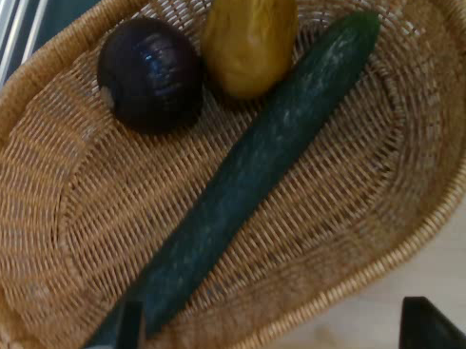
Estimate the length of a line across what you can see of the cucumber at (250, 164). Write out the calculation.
True span: about 3.7 cm
Endpoints: (231, 150), (276, 184)
Apparent span = sqrt((276 - 231)^2 + (184 - 150)^2) = 56 px
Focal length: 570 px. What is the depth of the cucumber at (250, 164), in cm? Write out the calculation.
Distance = focal length * true span / apparent span = 570 * 3.7 / 56 = 37.7 cm
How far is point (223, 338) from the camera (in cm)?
35.9
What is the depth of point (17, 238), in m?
0.46
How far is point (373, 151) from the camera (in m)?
0.39
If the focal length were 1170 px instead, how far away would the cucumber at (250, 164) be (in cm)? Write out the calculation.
Distance = focal length * true span / apparent span = 1170 * 3.7 / 56 = 77.3 cm
